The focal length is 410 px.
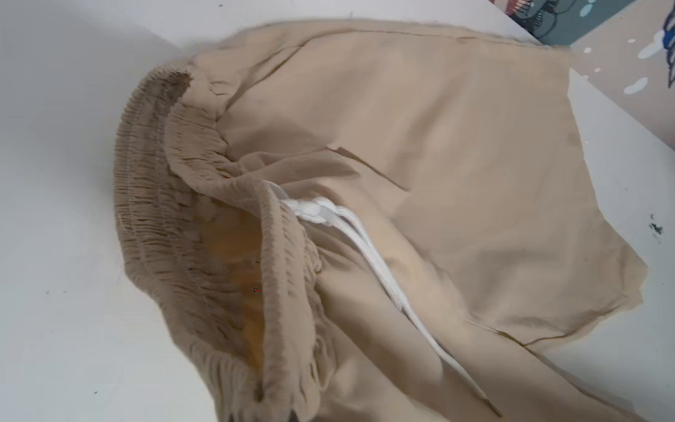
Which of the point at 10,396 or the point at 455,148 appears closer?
the point at 10,396

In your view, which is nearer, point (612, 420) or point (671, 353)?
point (612, 420)

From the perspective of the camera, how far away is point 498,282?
1.385 ft

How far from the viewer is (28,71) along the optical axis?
232 millimetres

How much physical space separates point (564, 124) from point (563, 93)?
3.9cm

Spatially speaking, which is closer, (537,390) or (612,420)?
(537,390)

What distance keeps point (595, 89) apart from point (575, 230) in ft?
0.714

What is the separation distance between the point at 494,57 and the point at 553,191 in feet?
0.490

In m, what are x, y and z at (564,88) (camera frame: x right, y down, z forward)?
(0.265, -0.141, 0.559)

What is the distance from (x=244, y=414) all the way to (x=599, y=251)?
525mm

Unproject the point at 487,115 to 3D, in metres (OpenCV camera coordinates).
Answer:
(0.148, -0.094, 0.464)

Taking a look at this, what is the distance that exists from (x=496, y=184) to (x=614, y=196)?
215mm

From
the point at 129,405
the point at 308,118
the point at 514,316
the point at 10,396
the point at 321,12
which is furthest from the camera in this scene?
the point at 514,316

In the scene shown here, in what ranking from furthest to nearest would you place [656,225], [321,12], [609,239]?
[656,225], [609,239], [321,12]

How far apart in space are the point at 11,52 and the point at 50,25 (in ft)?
0.103

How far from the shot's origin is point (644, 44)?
57.9cm

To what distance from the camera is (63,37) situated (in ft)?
0.813

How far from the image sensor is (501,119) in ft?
1.567

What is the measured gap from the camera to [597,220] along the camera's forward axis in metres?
0.530

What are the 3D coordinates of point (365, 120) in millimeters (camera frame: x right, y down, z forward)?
(20, -74, 367)

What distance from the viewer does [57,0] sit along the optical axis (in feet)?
0.820

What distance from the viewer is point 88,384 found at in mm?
221

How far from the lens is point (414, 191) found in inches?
15.24
